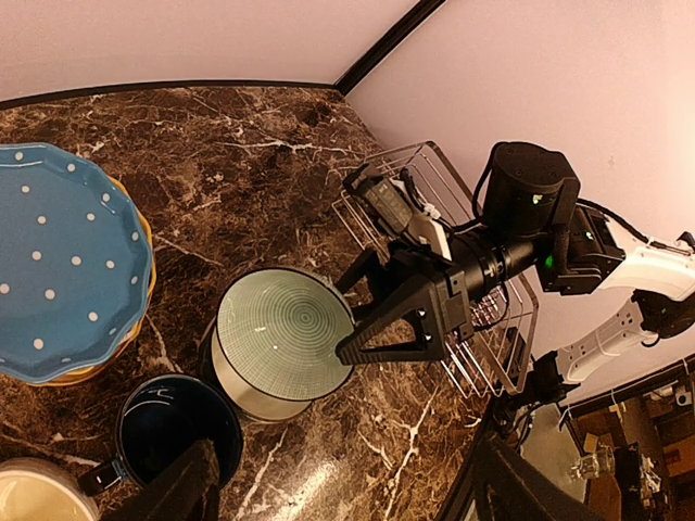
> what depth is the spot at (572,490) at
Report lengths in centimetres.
68.8 cm
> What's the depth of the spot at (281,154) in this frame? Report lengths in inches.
21.7 in
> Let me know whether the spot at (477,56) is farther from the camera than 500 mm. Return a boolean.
true
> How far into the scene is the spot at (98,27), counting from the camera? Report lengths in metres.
0.308 m
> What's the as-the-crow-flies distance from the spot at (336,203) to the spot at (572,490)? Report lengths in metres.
0.901 m
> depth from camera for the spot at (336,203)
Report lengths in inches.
22.8 in
